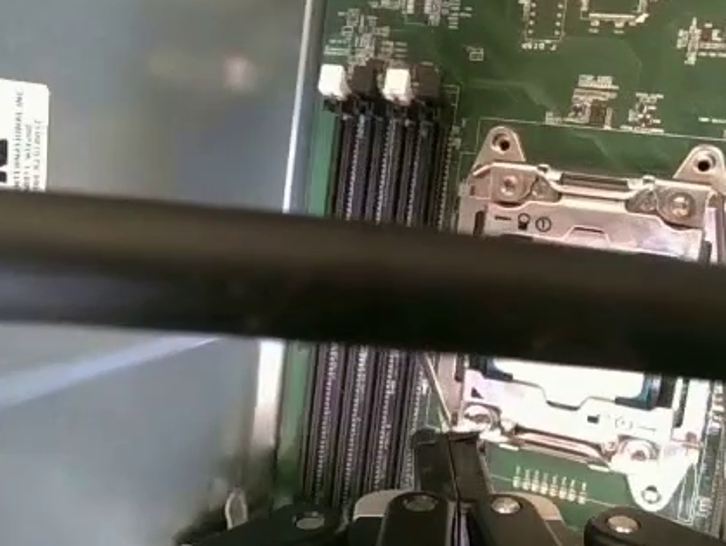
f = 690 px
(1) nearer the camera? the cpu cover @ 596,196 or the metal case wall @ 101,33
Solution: It's the metal case wall.
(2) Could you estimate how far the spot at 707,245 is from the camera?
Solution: Roughly 0.178 meters.
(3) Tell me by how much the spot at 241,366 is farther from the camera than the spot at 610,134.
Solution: Something like 0.030 meters.
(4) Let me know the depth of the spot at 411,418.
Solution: 0.217 meters or so.
